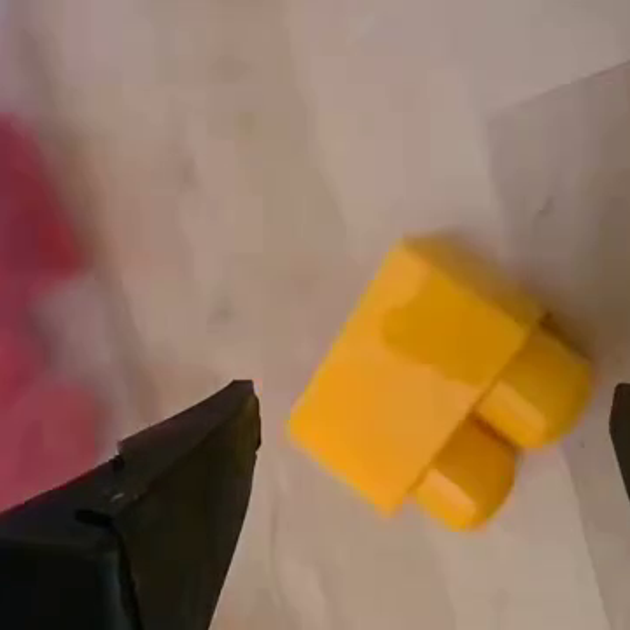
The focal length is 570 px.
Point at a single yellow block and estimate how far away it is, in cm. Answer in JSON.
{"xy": [431, 389], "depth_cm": 13.2}
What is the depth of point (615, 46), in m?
0.131
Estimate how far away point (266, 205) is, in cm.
17.8
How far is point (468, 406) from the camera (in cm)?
13.0
